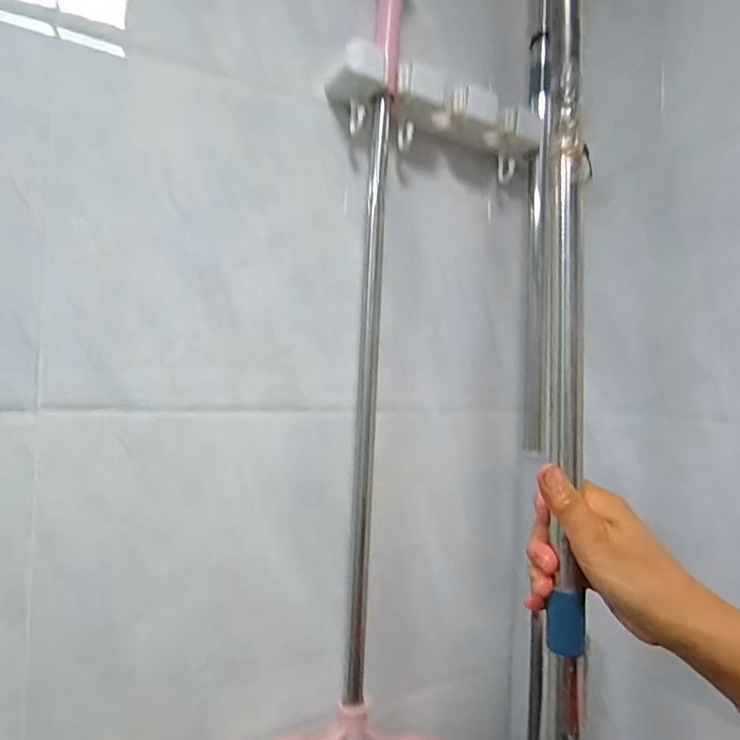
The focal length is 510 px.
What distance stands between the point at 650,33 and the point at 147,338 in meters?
0.676

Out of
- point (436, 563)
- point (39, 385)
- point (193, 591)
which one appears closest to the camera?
point (39, 385)

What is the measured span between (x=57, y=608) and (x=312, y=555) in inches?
8.11

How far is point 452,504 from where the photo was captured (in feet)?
1.898

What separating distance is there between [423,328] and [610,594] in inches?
13.02

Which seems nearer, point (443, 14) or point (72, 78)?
point (72, 78)

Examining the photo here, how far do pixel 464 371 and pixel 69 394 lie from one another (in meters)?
0.394

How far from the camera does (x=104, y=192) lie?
1.354 ft

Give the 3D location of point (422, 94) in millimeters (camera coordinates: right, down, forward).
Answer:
(52, -273, 508)

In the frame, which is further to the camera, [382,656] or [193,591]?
[382,656]

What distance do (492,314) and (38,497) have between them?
487 mm

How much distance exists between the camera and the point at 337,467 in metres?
0.497

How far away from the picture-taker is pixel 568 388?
0.344 m

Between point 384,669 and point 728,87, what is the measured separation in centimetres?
71.2

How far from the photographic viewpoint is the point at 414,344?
1.848ft

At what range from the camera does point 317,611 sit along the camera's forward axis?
0.480m

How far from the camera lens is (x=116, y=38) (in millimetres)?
417

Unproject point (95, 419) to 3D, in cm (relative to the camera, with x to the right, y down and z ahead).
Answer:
(-21.8, 4.0, 40.7)

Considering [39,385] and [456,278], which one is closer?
[39,385]

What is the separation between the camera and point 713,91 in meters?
0.558

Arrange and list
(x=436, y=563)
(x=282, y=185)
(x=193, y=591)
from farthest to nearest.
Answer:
(x=436, y=563) → (x=282, y=185) → (x=193, y=591)

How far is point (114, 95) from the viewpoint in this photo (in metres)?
0.415

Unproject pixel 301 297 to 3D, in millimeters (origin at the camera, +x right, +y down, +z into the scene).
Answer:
(-66, -70, 492)
